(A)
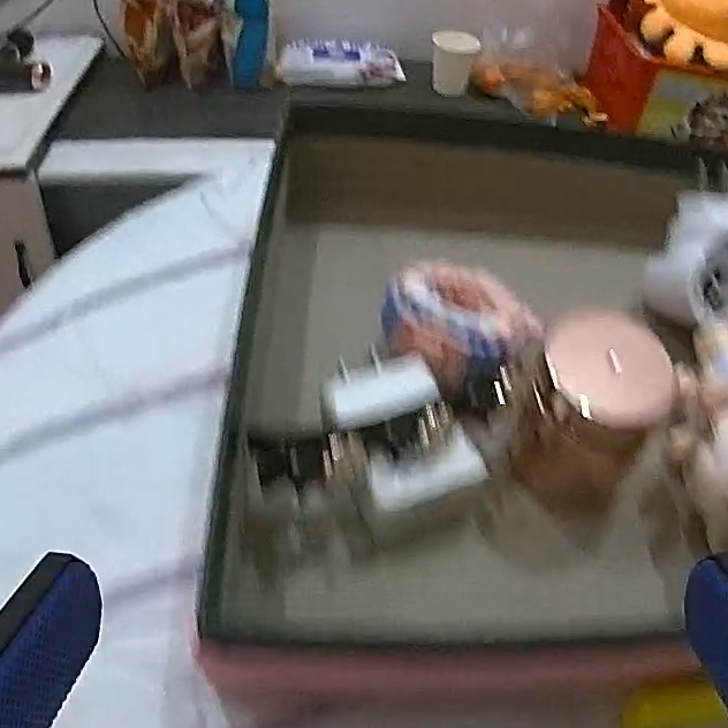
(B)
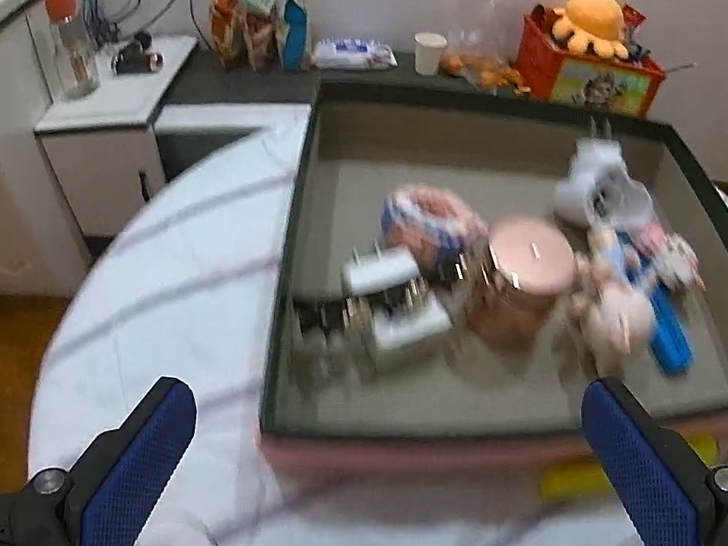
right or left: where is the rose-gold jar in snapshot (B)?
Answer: right
